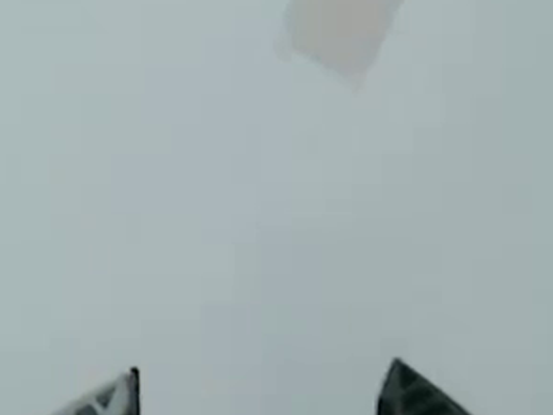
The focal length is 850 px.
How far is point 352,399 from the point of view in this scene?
1.743 ft

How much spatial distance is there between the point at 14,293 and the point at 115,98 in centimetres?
11.7

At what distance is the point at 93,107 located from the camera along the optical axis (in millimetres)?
431

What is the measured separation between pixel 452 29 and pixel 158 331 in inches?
9.31

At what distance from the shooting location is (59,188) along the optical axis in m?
0.436

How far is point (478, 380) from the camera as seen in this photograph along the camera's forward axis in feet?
1.833

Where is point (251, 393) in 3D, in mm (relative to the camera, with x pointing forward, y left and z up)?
(506, 15, -112)

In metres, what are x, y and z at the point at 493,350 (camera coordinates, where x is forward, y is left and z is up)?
(0.556, -0.141, -0.093)

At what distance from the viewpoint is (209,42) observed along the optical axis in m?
0.442

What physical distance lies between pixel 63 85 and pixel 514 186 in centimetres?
27.6

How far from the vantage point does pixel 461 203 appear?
0.519m

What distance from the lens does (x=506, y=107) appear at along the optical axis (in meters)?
0.510

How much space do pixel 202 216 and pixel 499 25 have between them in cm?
20.0

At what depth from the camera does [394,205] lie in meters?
0.505

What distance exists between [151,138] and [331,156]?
0.343 ft

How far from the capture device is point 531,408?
579 millimetres

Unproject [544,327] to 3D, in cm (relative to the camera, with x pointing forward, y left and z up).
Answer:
(56.4, -17.5, -7.9)

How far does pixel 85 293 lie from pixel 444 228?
218mm
